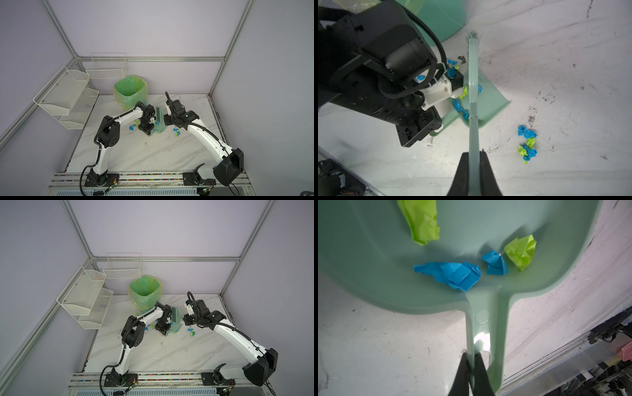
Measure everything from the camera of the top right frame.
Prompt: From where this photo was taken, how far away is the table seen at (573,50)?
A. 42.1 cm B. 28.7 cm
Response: B

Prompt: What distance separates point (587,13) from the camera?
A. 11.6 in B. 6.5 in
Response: A

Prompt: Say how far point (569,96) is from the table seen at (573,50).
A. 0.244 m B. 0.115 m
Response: B

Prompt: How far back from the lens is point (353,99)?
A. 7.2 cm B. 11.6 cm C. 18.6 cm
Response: B

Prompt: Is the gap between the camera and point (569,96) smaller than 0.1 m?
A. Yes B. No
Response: B

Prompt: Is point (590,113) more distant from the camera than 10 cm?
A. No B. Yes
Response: B

